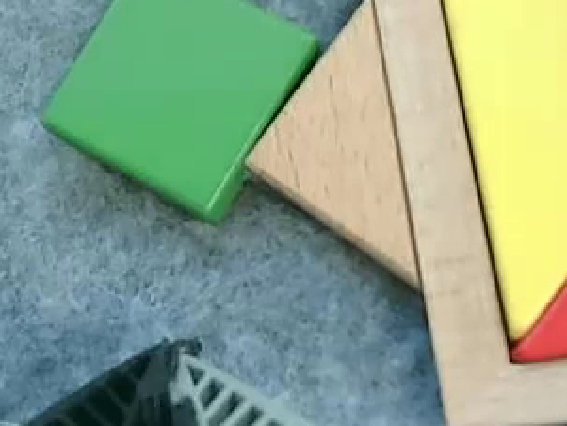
Query: distance from camera to the glossy green square block at (179, 87) (mm)?
Result: That's 144 millimetres.
Query: Where along the depth axis is the point at (149, 425), counting from the camera (mm)?
Result: 115 millimetres, roughly.
Query: How far from the camera would you say the point at (232, 123) is (mm)?
Result: The depth is 142 millimetres.
